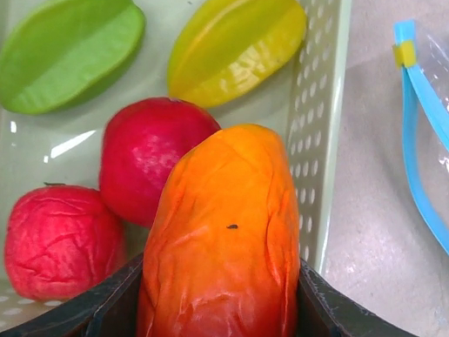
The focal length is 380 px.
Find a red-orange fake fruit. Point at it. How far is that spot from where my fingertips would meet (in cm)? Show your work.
Where the fingertips would meet: at (222, 261), depth ~ 14.8 cm
Red-orange fake fruit: at (217, 311), depth ~ 9.7 cm
Ahead = object depth - fingertip depth = 9.7 - 14.8 = -5.1 cm
Right of the fingertips ~ 0.1 cm
Down from the fingertips ~ 0.4 cm
Total distance = sqrt(ahead**2 + right**2 + down**2) = sqrt((-5.1)**2 + 0.1**2 + 0.4**2) = 5.1 cm
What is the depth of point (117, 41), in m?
0.21
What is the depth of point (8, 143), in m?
0.24
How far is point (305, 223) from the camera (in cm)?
20.0
